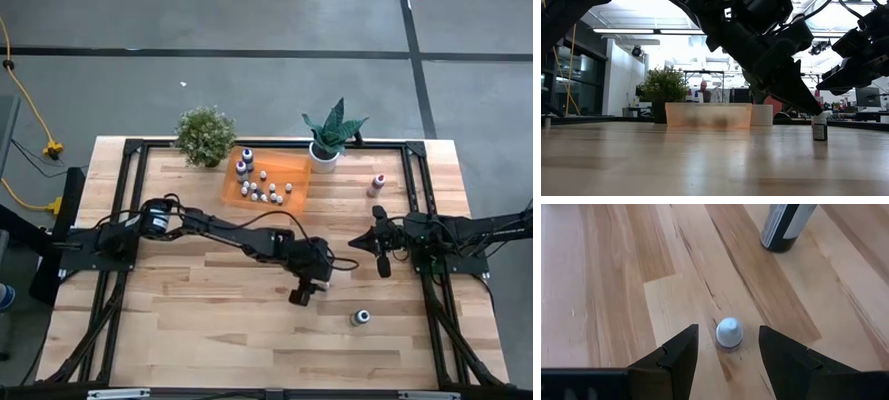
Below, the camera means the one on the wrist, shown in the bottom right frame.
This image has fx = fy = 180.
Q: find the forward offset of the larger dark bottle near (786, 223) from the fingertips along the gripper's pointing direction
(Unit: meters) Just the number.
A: 0.062
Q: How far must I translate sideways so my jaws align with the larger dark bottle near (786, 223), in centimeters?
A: right: 4.8
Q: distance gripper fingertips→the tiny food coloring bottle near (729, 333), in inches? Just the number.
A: 0.5
